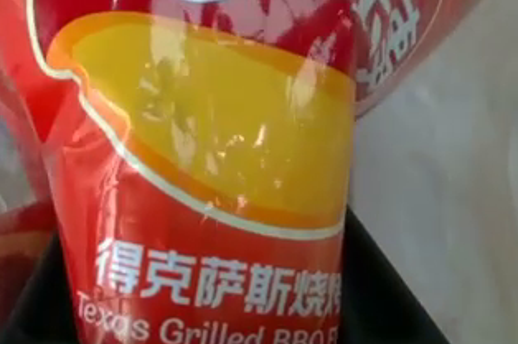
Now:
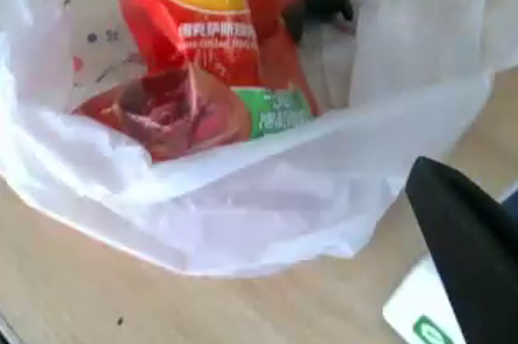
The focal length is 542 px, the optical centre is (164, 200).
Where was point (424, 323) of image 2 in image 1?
out of view
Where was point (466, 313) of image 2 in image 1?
on the gripper
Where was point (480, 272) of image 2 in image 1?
on the gripper
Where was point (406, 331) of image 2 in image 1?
out of view
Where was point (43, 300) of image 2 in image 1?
out of view
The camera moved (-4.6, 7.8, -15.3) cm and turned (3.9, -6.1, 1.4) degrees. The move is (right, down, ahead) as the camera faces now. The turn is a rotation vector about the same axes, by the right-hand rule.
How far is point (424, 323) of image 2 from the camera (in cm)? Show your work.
Same point in image 1: out of view, so can't triangulate
Estimated depth ≈ 24.6 cm
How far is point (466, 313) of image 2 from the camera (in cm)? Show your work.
Same point in image 1: it moves with the camera, so can't triangulate
Estimated depth ≈ 10.3 cm
